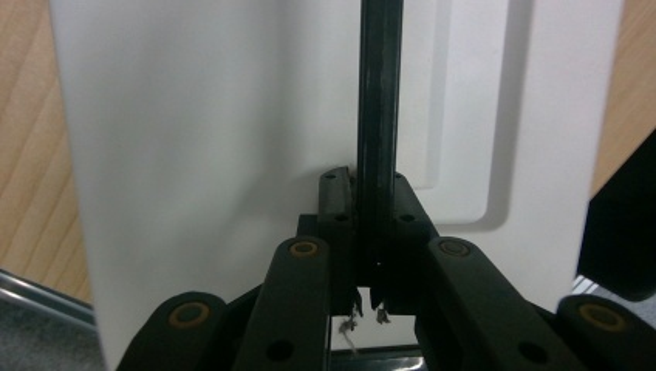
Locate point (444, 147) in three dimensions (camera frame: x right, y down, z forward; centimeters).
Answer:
(5.5, -1.8, 15.7)

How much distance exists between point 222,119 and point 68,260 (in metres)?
0.096

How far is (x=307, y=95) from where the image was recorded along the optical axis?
0.143 metres

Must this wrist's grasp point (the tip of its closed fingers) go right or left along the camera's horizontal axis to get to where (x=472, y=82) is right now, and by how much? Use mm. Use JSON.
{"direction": "right", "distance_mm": 55}

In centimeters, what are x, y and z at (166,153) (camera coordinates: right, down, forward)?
(-6.9, -1.4, 14.3)

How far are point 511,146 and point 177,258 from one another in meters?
0.168

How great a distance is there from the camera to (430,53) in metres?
0.143

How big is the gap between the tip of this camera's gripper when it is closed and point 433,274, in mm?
46

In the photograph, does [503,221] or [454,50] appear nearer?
[454,50]

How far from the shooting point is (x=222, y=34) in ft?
0.432

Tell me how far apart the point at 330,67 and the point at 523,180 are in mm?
111

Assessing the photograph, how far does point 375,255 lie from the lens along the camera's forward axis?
0.083 meters

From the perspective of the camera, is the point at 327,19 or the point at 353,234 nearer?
the point at 353,234

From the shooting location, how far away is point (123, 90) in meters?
0.134

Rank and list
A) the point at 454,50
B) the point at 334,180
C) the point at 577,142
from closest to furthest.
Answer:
the point at 334,180 → the point at 454,50 → the point at 577,142

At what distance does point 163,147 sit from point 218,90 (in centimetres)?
3.4

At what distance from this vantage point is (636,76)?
15.7cm

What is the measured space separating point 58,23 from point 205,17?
53mm

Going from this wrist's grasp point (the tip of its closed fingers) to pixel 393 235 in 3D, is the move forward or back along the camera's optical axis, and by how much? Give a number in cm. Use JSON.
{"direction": "back", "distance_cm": 3.2}

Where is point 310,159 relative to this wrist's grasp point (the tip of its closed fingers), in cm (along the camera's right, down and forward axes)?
(-1.8, -1.9, 3.8)

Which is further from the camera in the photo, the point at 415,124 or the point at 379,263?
the point at 415,124

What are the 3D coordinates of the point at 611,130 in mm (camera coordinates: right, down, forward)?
(140, -27, 164)

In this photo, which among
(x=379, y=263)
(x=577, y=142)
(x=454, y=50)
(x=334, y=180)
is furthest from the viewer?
(x=577, y=142)

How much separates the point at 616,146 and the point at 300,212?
16.1cm

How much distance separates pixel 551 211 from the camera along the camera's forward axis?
17.4 centimetres

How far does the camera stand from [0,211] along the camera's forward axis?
0.142 m

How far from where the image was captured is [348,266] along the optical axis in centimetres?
7.9
